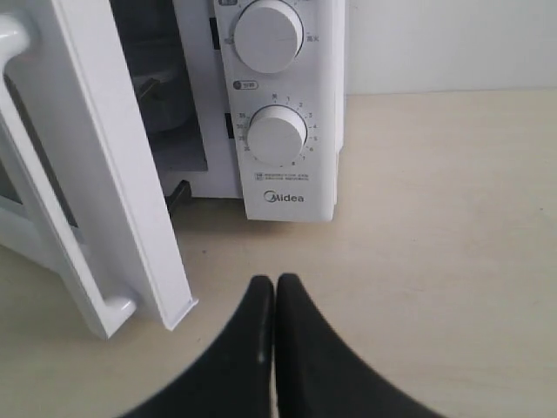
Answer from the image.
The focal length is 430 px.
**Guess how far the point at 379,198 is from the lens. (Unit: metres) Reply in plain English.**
0.439 metres.

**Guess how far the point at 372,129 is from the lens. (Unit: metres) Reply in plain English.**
0.563 metres.

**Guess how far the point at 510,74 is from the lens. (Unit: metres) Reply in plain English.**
0.599 metres.

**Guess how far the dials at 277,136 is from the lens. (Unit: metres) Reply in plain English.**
0.329 metres.

